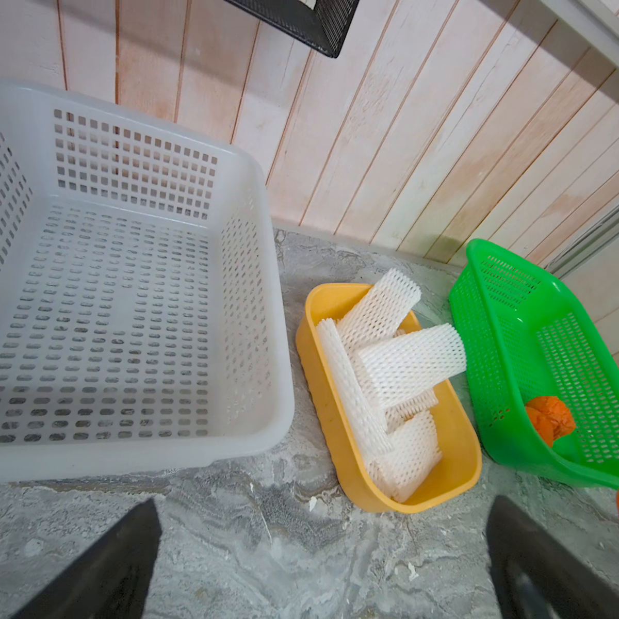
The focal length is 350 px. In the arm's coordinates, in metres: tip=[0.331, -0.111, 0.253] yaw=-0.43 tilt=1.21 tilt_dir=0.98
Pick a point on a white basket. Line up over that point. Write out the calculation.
White basket: at (60, 321)
Spot straight below the gripper: (194, 590)
Gap right in the picture: about -0.168 m
Gap up in the picture: about 0.186 m
Picture right, in the arm's axes = (cos(yaw), sin(yaw)) = (cos(-0.43), sin(-0.43)) = (0.909, -0.417)
Picture up, in the arm's axes = (-sin(yaw), cos(yaw)) = (0.417, 0.909)
Move = gap right * picture right + gap up * picture up = -0.168 * (0.909, -0.417) + 0.186 * (0.417, 0.909) = (-0.075, 0.239) m
Goal = tip + move = (0.331, -0.111) + (-0.075, 0.239) = (0.256, 0.128) m
Distance to move = sqrt((-0.075)^2 + 0.239^2) = 0.250 m
Lined up before moving (within 0.02 m)? 0.250 >= 0.02, so no
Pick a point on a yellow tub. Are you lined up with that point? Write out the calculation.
Yellow tub: at (331, 299)
Spot straight below the gripper: (194, 590)
Gap right in the picture: about 0.096 m
Gap up in the picture: about 0.274 m
Picture right, in the arm's axes = (cos(yaw), sin(yaw)) = (cos(-0.43), sin(-0.43)) = (0.909, -0.417)
Picture up, in the arm's axes = (-sin(yaw), cos(yaw)) = (0.417, 0.909)
Move = gap right * picture right + gap up * picture up = 0.096 * (0.909, -0.417) + 0.274 * (0.417, 0.909) = (0.202, 0.209) m
Goal = tip + move = (0.331, -0.111) + (0.202, 0.209) = (0.533, 0.098) m
Distance to move = sqrt(0.202^2 + 0.209^2) = 0.291 m
Lined up (within 0.02 m)? 0.291 >= 0.02, so no
